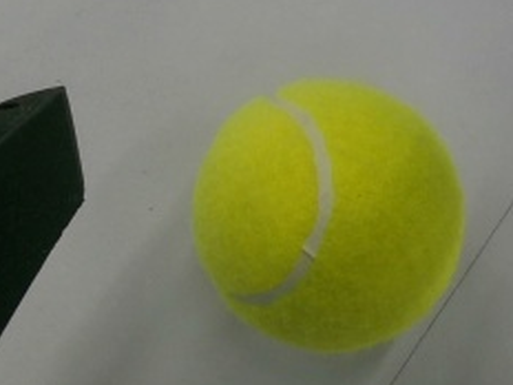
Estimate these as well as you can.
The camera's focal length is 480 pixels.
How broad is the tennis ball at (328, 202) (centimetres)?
6.0 centimetres
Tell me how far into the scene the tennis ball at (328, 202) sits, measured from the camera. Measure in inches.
3.6 inches
